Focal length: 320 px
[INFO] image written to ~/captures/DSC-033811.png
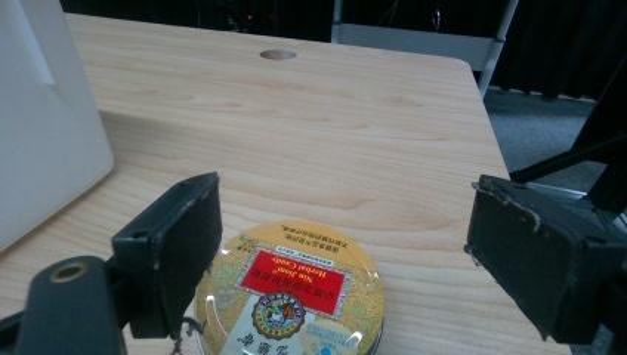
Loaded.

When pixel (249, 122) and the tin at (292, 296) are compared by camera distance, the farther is pixel (249, 122).
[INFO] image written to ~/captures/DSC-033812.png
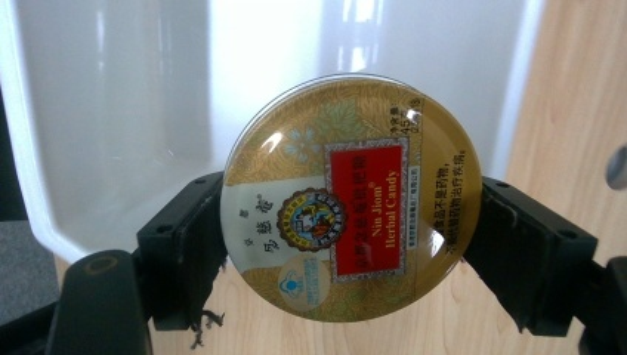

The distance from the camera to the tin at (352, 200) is eighty millimetres.
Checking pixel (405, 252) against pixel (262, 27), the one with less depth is pixel (405, 252).
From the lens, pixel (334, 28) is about two hundred thirty-one millimetres away.
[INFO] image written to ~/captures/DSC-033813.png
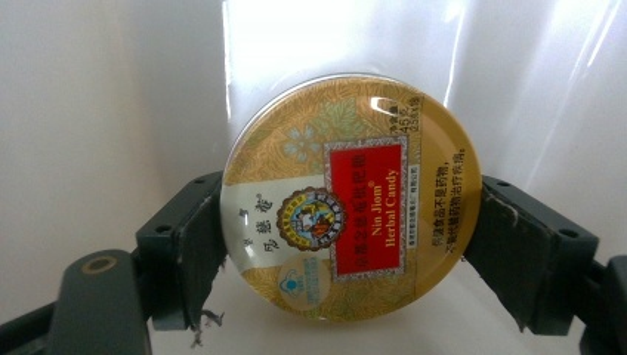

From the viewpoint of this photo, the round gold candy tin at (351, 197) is eighty millimetres away.
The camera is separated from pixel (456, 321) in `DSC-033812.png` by three hundred thirty-seven millimetres.
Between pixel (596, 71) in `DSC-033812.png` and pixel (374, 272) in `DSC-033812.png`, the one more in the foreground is pixel (374, 272) in `DSC-033812.png`.
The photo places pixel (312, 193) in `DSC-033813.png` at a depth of seventy-nine millimetres.
